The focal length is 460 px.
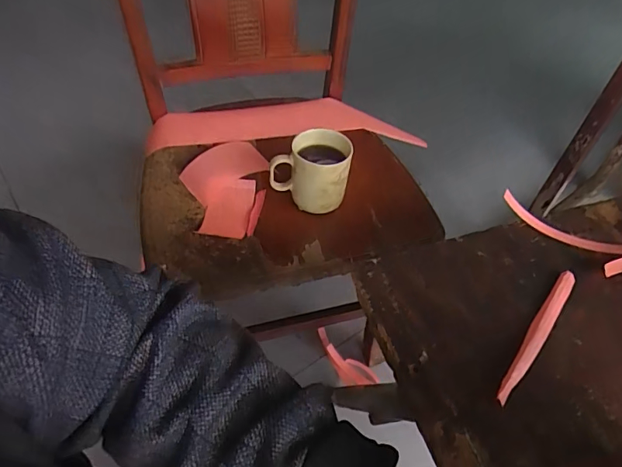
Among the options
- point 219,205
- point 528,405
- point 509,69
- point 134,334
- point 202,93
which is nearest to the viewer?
point 134,334

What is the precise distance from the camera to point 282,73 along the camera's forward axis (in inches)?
33.35

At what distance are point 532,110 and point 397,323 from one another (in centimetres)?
115.4

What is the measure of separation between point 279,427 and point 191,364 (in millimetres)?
70

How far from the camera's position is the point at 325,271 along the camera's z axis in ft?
2.10

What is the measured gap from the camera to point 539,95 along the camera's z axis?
1289mm

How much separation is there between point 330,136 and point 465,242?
294 millimetres

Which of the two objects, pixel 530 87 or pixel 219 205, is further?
pixel 530 87

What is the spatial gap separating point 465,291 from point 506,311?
0.04 m

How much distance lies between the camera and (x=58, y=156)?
4.483ft

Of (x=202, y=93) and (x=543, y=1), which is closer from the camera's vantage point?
(x=202, y=93)

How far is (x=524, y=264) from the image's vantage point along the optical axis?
0.44 metres

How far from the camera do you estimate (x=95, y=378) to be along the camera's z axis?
10.57 inches

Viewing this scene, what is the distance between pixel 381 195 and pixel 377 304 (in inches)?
14.82

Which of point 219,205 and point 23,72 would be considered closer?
point 219,205

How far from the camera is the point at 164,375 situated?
11.32 inches

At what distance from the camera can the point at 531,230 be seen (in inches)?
18.28

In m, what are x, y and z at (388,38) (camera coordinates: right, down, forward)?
(0.141, -0.357, 0.851)

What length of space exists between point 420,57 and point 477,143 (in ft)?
1.53

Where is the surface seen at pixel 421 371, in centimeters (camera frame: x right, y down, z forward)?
(8.7, 10.9, 36.5)

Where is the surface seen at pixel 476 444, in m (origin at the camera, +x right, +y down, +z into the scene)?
(0.118, 0.151, 0.331)

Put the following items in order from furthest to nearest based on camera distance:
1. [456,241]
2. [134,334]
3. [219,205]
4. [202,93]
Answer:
[202,93] → [219,205] → [456,241] → [134,334]

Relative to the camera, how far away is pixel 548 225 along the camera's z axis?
0.47 m
